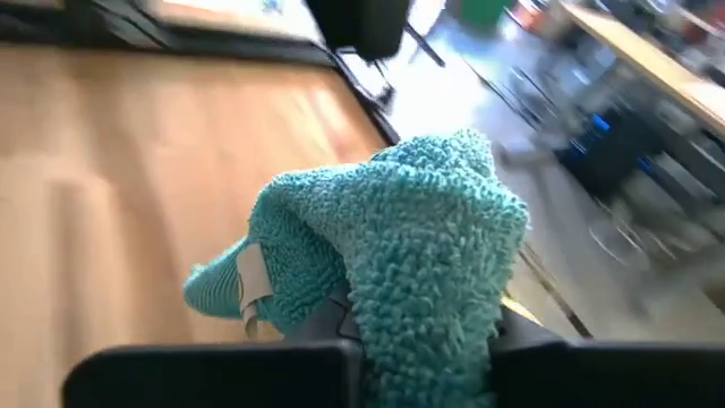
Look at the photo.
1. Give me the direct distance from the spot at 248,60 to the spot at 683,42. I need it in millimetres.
3399 mm.
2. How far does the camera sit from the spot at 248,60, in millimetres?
598 mm.
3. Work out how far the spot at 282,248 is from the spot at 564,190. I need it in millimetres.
2808 mm.
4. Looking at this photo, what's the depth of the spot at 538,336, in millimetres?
60 mm.
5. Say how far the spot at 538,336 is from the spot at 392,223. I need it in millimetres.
35 mm.
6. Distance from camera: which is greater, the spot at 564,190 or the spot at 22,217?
The spot at 564,190.
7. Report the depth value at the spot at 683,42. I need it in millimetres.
2683 mm.
